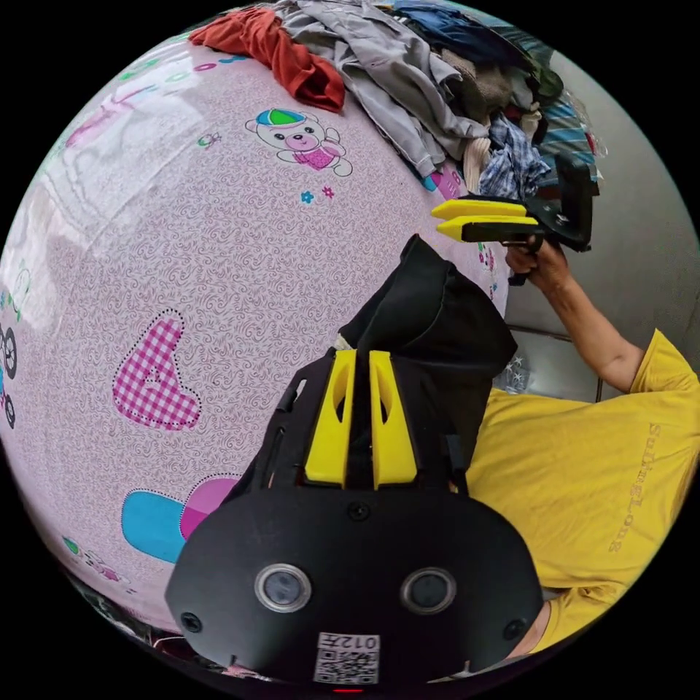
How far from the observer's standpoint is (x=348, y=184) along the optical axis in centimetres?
24.0

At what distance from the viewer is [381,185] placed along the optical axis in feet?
0.904

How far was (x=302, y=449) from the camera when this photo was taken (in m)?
0.069

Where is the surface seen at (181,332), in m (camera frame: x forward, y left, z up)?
(0.157, 0.166, 0.024)

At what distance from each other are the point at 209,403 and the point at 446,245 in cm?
52.7

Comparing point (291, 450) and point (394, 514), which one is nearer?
point (394, 514)

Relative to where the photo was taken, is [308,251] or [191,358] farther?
[308,251]

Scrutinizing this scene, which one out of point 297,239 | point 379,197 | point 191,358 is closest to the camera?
point 191,358

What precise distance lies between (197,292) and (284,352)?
0.112 m

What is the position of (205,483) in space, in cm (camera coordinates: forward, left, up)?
(18.0, 17.6, -15.2)

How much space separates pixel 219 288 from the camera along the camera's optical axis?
0.173m

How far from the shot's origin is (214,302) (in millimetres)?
172

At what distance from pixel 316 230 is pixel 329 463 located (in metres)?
0.255

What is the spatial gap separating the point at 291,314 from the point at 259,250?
0.080 meters

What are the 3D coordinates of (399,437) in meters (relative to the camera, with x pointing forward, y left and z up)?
(0.074, -0.018, -0.031)

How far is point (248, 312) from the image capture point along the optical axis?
19.3 centimetres

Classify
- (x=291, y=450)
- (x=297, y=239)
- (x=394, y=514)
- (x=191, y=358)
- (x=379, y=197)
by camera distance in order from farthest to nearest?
(x=379, y=197) → (x=297, y=239) → (x=191, y=358) → (x=291, y=450) → (x=394, y=514)

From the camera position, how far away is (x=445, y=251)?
0.400 meters

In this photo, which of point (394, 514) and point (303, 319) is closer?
point (394, 514)

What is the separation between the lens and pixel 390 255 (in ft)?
0.989

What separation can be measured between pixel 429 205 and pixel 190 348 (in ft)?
1.619

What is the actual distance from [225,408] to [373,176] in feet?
1.318

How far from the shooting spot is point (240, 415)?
0.201 metres
